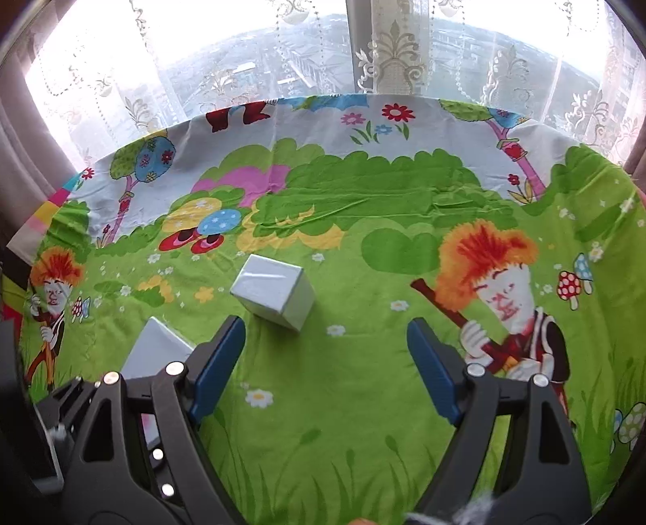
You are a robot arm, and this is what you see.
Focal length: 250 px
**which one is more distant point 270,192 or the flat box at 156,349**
It would be point 270,192.

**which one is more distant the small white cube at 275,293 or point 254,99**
It would be point 254,99.

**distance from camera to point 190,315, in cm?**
Approximately 19.3 cm.

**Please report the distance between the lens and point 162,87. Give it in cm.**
It's about 28.2 cm away.

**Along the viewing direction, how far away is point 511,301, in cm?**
16.3 cm.

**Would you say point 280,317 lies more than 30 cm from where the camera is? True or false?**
False.

